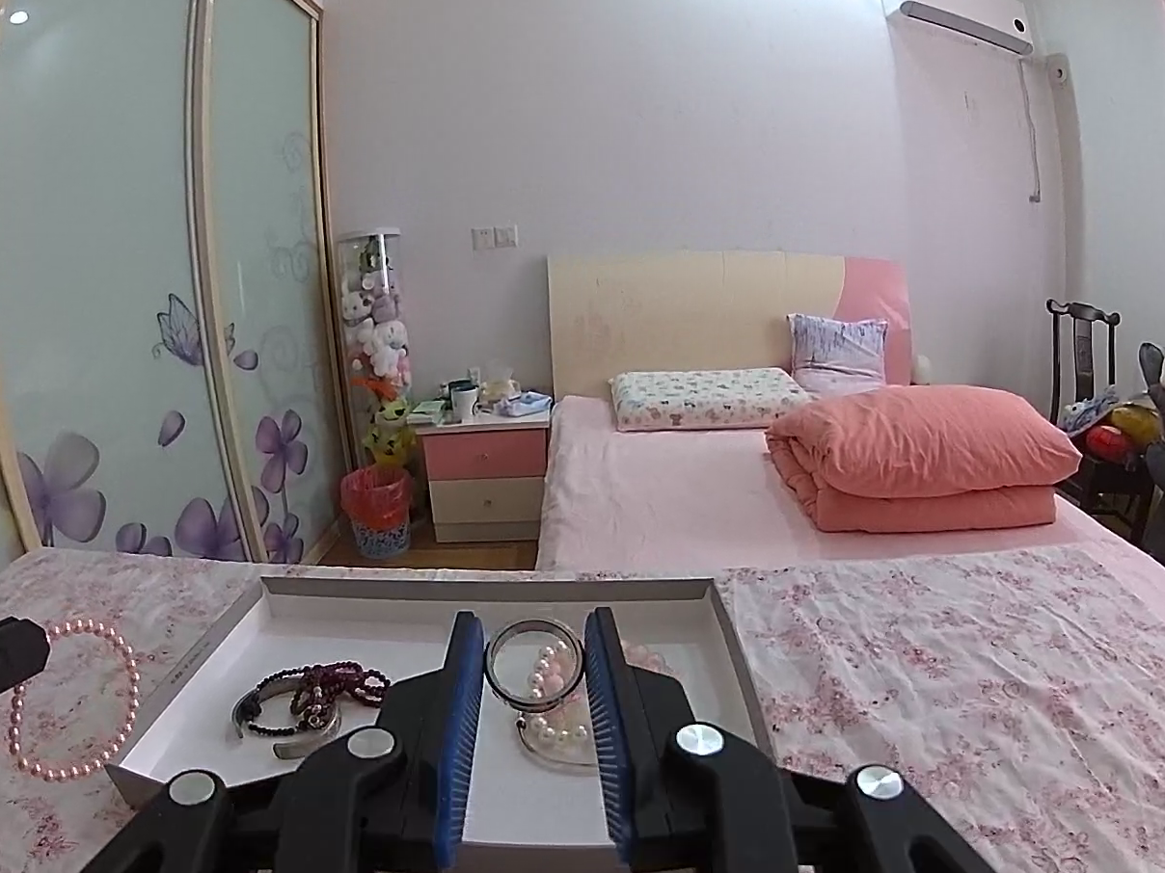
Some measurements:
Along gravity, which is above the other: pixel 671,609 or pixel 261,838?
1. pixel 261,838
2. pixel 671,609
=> 1
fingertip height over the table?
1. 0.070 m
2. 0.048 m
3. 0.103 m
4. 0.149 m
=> 4
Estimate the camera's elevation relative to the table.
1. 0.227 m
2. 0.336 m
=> 1
